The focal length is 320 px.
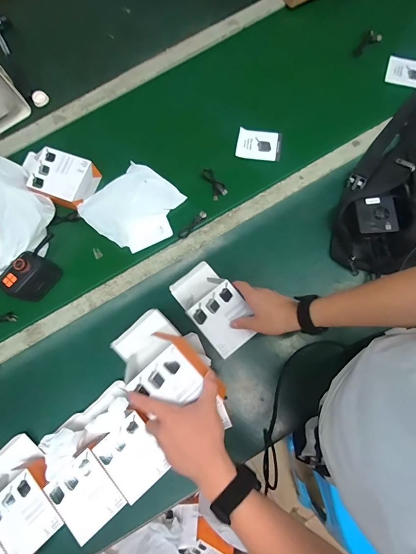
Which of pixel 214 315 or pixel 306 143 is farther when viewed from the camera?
pixel 306 143

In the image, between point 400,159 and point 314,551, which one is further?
point 400,159

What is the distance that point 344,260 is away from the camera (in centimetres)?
65.8

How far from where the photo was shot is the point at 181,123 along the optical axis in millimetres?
915

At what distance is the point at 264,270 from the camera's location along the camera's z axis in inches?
26.29

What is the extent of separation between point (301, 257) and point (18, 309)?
0.616m

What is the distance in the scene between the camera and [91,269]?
0.691m

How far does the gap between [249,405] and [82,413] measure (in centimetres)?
32.1

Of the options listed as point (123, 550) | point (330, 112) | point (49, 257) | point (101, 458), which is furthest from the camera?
point (330, 112)

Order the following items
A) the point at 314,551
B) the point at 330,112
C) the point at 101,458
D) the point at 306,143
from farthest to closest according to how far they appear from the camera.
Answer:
the point at 306,143, the point at 330,112, the point at 101,458, the point at 314,551

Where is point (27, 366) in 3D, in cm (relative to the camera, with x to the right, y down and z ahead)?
(-37.3, 18.6, 65.2)

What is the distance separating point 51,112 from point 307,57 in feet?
2.639

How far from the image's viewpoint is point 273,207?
0.679m

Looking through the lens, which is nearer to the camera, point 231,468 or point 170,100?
point 231,468

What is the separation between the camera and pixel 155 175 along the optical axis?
0.687 m

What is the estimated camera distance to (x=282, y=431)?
58.5 centimetres

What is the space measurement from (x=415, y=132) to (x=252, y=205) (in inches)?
15.82

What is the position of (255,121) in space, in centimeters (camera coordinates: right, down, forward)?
(18.9, -62.2, 126.1)

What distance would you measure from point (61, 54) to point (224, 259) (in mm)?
737

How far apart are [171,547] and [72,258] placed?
732 millimetres

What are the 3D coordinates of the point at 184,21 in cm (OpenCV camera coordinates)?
(-6.4, -69.2, 85.5)

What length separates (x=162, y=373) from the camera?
459mm

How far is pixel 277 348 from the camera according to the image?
0.628 m
